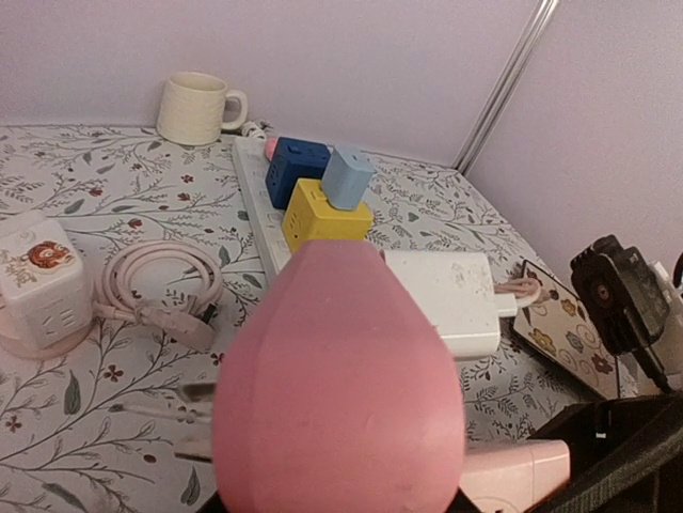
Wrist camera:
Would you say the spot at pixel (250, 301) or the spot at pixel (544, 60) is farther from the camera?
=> As for the spot at pixel (250, 301) and the spot at pixel (544, 60), the farther away is the spot at pixel (544, 60).
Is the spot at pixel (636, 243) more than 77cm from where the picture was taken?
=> No.
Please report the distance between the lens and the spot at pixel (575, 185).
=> Relative to the camera, the spot at pixel (575, 185) sits at a depth of 60.8cm.
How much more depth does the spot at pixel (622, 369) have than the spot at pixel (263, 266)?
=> The spot at pixel (622, 369) is more remote from the camera than the spot at pixel (263, 266) by 9.1cm.
